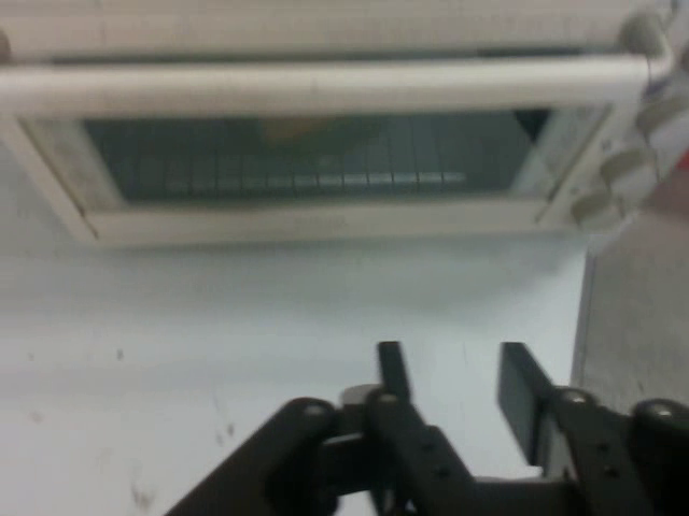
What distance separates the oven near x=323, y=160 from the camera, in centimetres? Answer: Close to 61.0 cm.
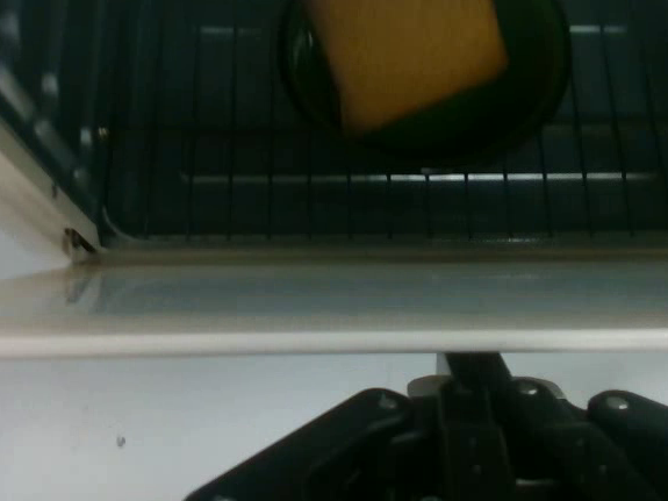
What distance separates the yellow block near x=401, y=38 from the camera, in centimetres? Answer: Close to 36.9 cm.
